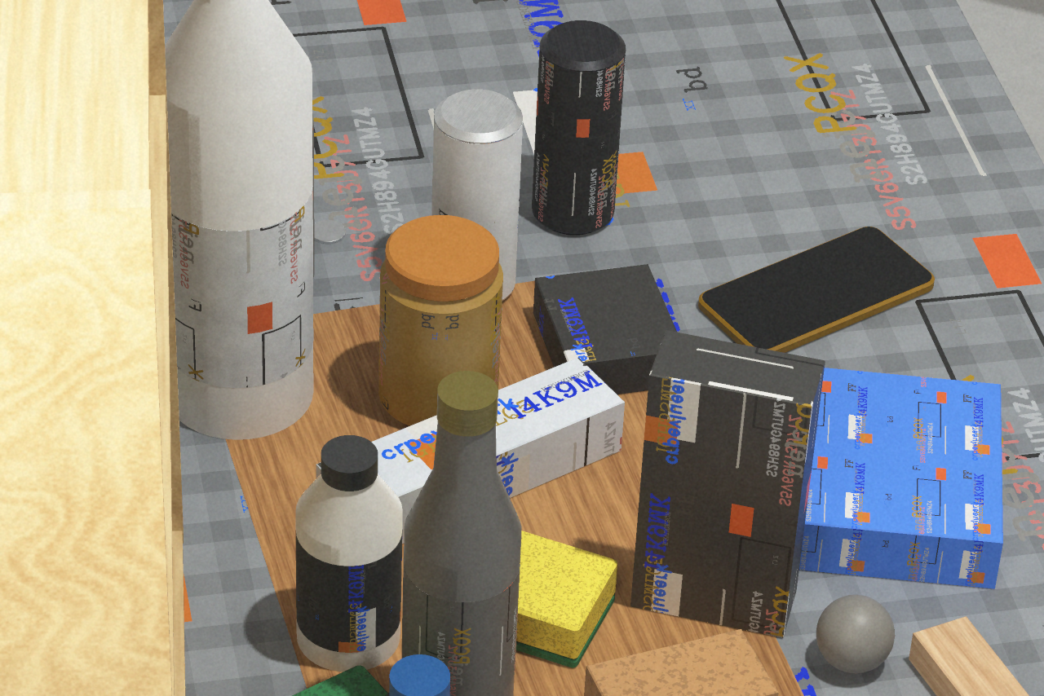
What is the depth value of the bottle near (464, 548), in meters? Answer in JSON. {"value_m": 1.66}
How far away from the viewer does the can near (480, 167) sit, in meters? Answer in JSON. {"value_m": 1.97}
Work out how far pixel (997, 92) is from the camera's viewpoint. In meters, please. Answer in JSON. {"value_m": 2.24}
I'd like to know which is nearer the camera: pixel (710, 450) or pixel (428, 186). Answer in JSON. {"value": "pixel (710, 450)"}
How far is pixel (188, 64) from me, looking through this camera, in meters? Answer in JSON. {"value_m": 1.80}
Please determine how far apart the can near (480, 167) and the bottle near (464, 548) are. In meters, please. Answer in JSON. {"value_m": 0.37}
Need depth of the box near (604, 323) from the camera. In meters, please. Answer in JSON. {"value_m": 1.99}
